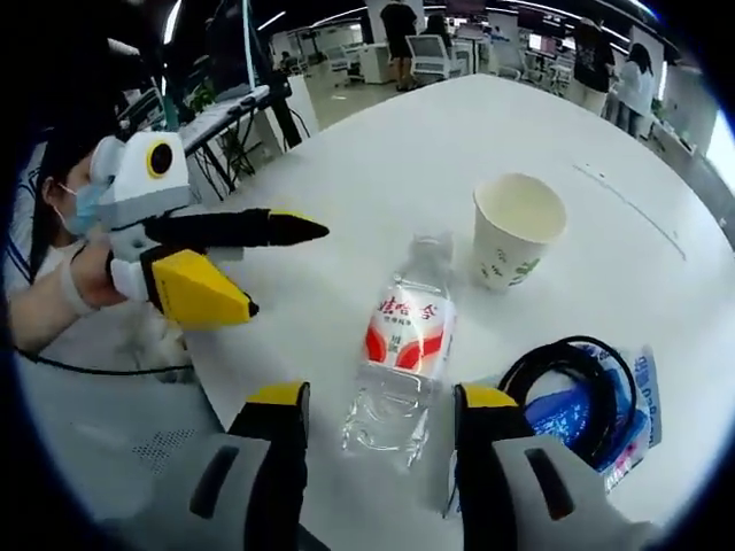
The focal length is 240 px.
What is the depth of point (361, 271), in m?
0.223
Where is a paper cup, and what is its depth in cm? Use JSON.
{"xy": [519, 211], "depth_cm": 13.6}
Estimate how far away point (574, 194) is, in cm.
23.6
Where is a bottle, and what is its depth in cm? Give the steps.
Pixel: (411, 324)
Endpoints: (365, 335), (447, 355)
Apparent span = sqrt((447 - 365)^2 + (355 - 335)^2) = 84 px
Actual span: about 4.8 cm
Depth = focal length * actual span / apparent span = 240 * 4.8 / 84 = 13.7 cm
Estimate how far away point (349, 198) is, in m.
0.283
